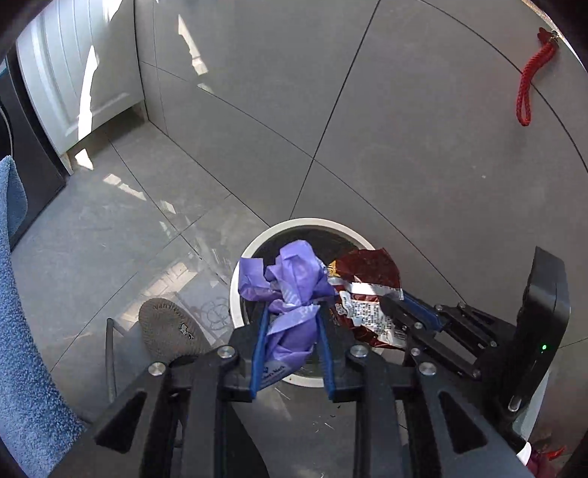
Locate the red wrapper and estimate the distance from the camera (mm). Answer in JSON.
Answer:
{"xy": [369, 291], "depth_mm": 181}

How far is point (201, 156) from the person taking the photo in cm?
64.2

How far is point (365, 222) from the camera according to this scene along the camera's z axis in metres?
0.39

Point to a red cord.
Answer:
(530, 69)

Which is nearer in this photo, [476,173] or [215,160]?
[476,173]

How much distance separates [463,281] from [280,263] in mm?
335

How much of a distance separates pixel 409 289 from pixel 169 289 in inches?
21.62

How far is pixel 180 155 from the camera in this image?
2.266ft

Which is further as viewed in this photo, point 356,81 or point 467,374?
point 356,81

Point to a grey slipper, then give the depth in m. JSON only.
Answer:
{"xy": [171, 329], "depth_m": 0.405}

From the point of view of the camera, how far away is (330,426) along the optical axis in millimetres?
433

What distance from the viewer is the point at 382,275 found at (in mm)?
185

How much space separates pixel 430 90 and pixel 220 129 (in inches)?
17.83

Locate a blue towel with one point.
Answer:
(18, 376)

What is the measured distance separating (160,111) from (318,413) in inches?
41.31

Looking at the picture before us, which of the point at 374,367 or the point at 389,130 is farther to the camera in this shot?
the point at 389,130

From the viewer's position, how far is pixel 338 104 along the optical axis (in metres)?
0.27

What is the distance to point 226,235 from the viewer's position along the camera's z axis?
60.4 cm

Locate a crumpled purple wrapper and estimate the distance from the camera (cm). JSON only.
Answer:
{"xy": [291, 280], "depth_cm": 12.8}

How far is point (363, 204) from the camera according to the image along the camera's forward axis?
36.1cm

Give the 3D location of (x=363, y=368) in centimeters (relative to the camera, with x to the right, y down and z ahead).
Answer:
(2.4, 4.4, 6.7)

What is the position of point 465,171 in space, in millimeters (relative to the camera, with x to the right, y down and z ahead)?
(199, -81, 205)
